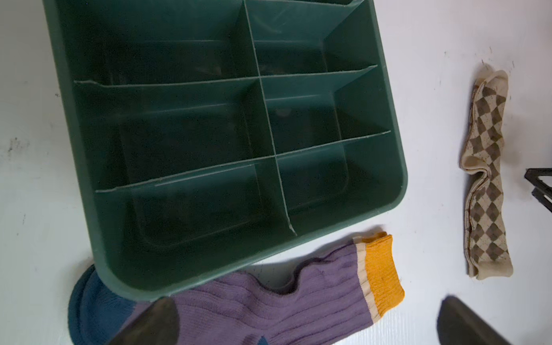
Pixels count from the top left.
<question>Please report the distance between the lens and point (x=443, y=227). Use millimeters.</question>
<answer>Approx. 358 millimeters</answer>
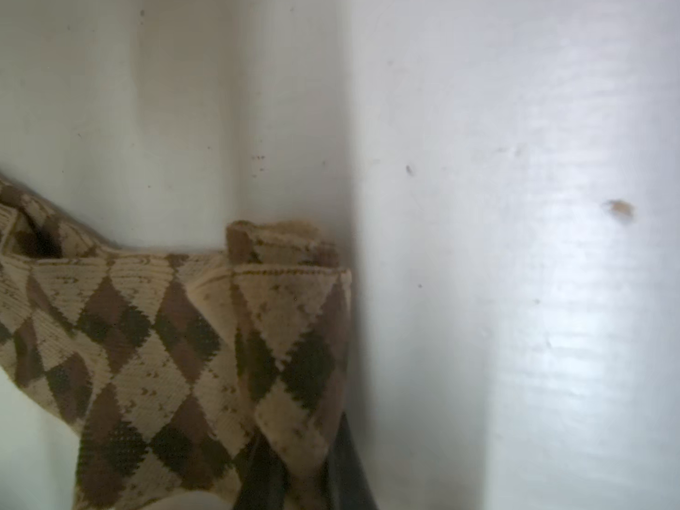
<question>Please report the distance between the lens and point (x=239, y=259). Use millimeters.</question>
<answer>Approx. 72 millimeters</answer>
